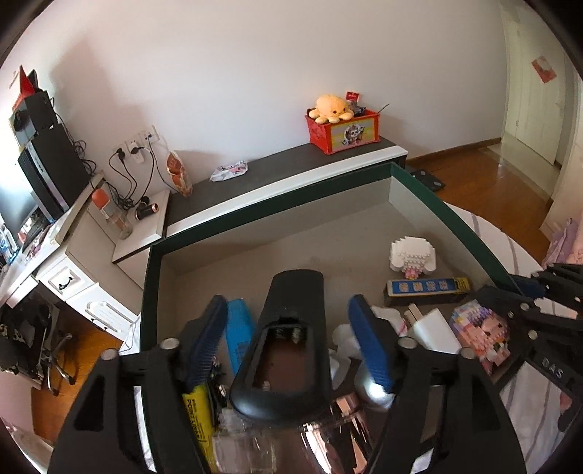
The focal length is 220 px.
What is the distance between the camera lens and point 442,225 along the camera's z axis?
6.69 inches

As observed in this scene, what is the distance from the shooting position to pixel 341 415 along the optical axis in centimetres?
9.4

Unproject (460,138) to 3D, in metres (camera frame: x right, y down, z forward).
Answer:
(1.636, -0.952, 1.465)

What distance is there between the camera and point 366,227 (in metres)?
0.233

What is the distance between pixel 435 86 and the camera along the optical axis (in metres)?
1.064

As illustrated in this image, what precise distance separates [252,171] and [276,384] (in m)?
1.018

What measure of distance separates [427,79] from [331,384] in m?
1.778

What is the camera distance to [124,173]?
874mm

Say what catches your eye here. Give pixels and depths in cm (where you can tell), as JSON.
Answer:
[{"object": "yellow marker", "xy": [198, 412]}, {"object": "blue pack", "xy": [238, 335], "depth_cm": 16.1}, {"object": "black remote", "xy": [288, 343], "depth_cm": 10.6}, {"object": "box", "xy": [285, 204], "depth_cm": 21.8}, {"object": "clear glass jar", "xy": [244, 452]}]

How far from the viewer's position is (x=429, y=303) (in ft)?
0.506

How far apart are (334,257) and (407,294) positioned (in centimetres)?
8.3

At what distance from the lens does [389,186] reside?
0.237 meters

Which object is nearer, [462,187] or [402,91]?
[402,91]

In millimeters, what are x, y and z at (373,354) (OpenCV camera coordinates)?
(35, 46, 77)

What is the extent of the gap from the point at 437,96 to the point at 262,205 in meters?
1.787

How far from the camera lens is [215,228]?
0.693 feet

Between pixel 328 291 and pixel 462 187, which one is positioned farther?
pixel 462 187
